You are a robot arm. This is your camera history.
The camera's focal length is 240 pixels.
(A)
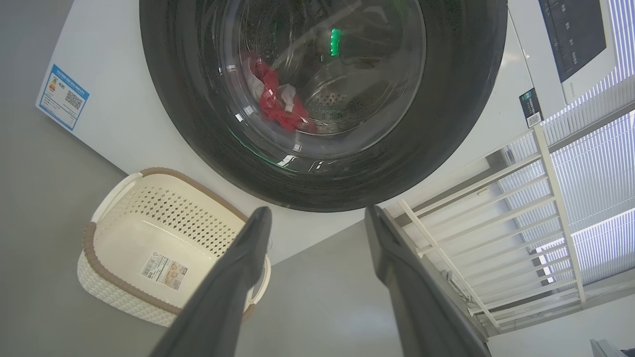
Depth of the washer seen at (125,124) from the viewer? 43.7cm
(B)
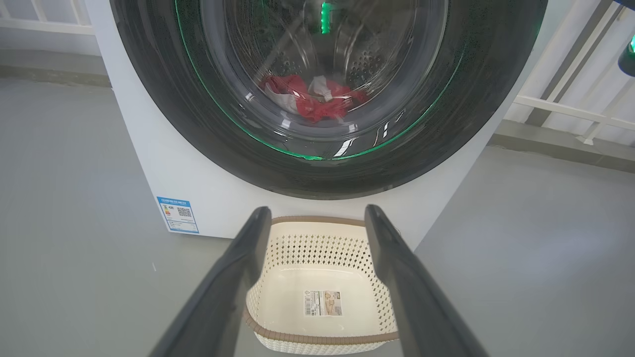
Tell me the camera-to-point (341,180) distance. 40.1cm
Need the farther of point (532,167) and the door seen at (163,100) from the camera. point (532,167)
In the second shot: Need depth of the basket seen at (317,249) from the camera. 56.3cm
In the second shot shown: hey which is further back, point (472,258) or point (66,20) point (66,20)
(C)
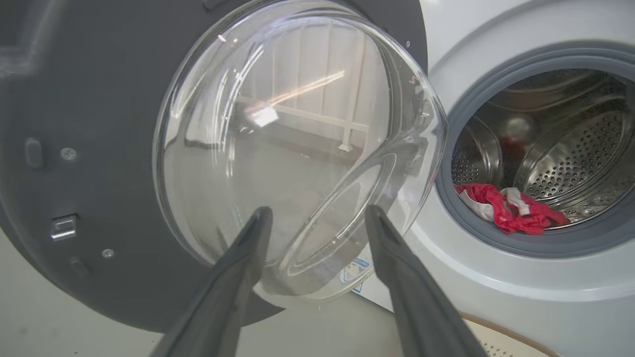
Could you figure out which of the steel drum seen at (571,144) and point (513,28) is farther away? the steel drum seen at (571,144)
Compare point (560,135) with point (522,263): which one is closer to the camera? point (522,263)
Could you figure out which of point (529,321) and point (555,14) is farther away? point (529,321)
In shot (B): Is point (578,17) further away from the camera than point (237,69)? yes
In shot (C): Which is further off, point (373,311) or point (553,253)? point (373,311)
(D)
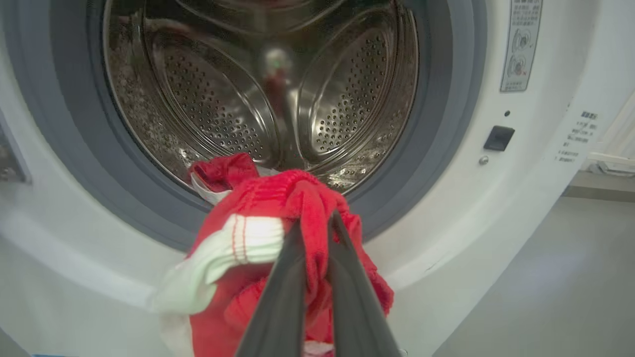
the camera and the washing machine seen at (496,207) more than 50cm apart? no
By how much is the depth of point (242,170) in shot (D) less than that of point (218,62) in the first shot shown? 6.1cm
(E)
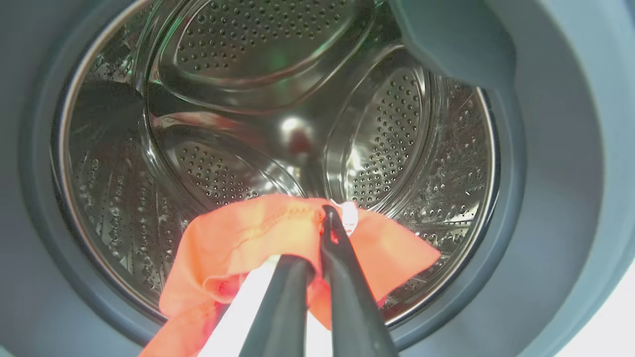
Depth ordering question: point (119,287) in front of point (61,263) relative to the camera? no
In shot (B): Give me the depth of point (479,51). 27.9cm
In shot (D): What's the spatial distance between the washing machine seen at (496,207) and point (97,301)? 42.3cm
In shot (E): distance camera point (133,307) 22.3cm
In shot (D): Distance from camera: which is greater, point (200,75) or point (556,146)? point (200,75)
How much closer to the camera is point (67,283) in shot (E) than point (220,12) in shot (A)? 16.2cm
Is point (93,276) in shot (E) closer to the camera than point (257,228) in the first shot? no
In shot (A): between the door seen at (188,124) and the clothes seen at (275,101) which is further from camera the clothes
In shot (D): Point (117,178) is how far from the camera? 20.1cm
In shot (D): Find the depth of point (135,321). 26.5cm
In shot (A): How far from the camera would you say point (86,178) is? 46.7cm
